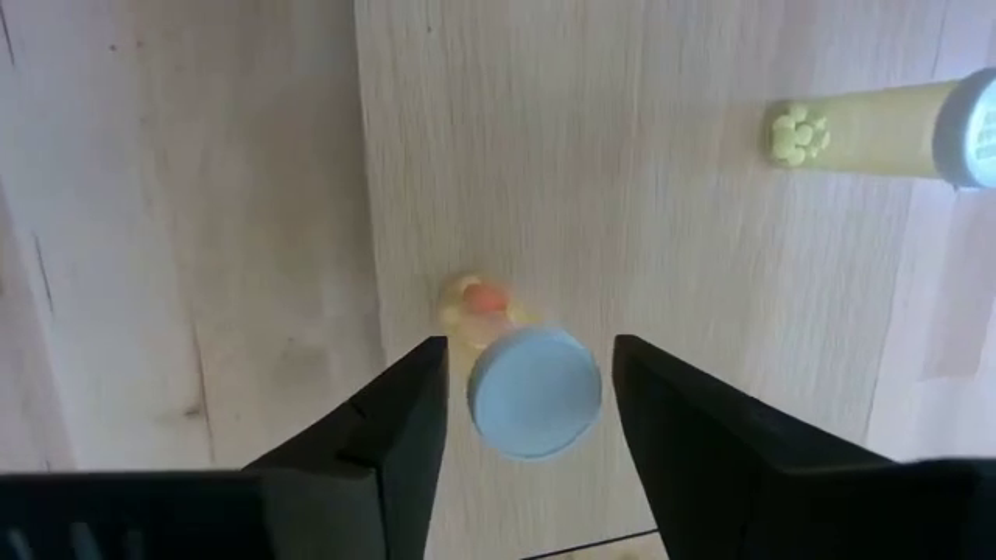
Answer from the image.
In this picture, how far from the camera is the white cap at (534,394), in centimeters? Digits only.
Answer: 10
